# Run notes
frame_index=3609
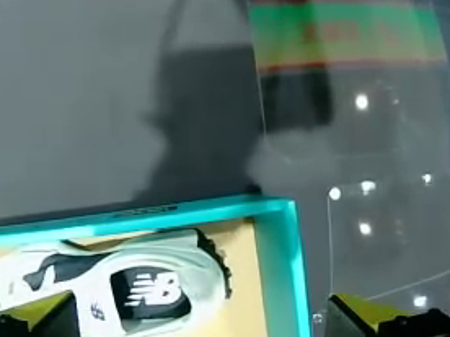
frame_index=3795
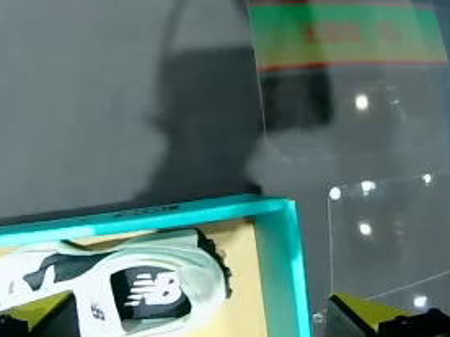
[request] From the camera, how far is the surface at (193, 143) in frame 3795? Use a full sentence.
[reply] The surface at (193, 143) in frame 3795 is at a depth of 36.8 cm.
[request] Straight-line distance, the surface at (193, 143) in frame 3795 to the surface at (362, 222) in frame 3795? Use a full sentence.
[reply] As the crow flies, the surface at (193, 143) in frame 3795 to the surface at (362, 222) in frame 3795 is 21.7 cm.
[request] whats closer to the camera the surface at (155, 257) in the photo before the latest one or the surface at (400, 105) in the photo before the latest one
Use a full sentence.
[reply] Comparing how far the surface at (155, 257) in the photo before the latest one and the surface at (400, 105) in the photo before the latest one are from the camera, the nearer is the surface at (155, 257) in the photo before the latest one.
